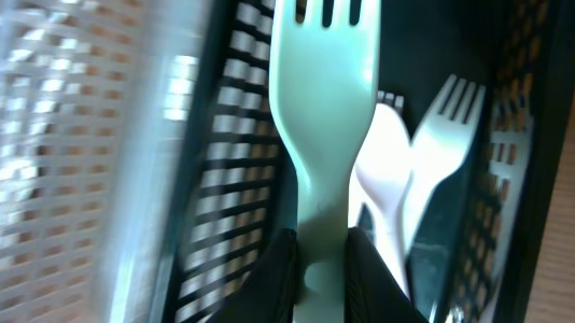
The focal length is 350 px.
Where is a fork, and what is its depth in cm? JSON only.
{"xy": [445, 134], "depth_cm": 17.0}
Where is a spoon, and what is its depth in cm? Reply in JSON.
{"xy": [382, 162], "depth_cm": 17.4}
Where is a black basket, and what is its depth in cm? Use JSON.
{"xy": [486, 20], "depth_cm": 17.2}
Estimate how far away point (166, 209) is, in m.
0.137
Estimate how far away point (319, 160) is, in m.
0.086
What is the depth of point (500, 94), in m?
0.155
